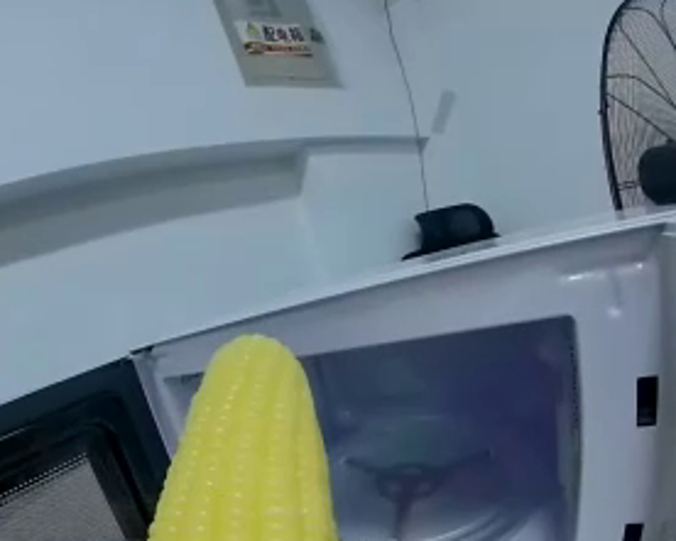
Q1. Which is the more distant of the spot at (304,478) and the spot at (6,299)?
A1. the spot at (6,299)

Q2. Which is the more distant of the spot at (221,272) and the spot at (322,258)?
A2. the spot at (322,258)

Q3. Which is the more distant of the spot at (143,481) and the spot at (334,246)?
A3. the spot at (334,246)

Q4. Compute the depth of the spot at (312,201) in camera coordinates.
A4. 137.7 cm

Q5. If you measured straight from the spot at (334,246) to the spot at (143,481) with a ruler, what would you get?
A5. 117.0 cm

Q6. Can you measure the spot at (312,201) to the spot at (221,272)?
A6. 43.2 cm

